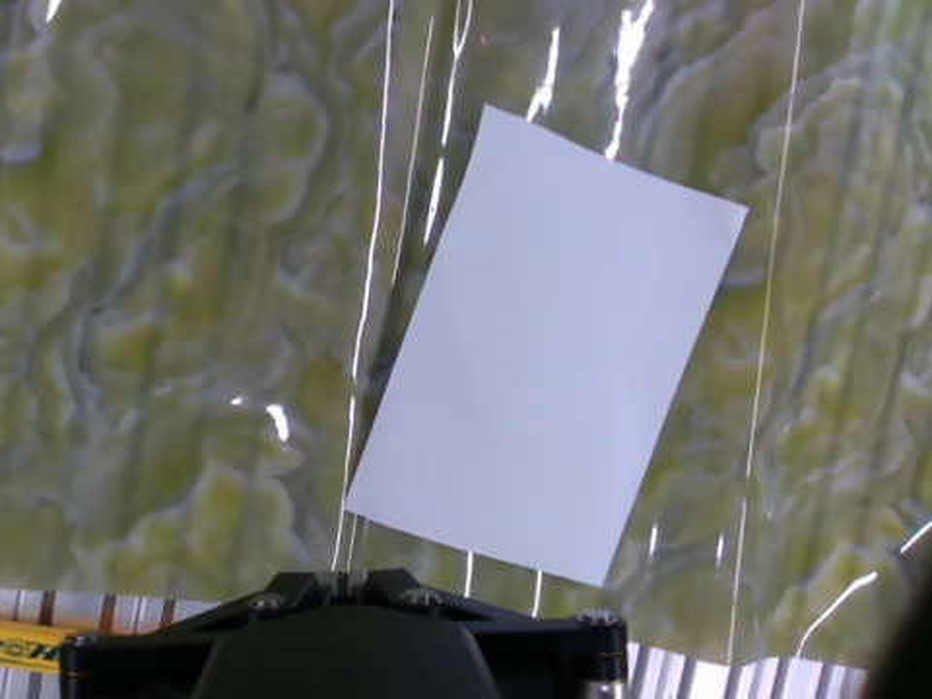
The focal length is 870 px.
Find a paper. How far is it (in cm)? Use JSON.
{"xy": [585, 249], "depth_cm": 63.2}
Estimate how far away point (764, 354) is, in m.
0.661
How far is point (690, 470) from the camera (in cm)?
66.3
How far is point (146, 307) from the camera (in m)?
0.588
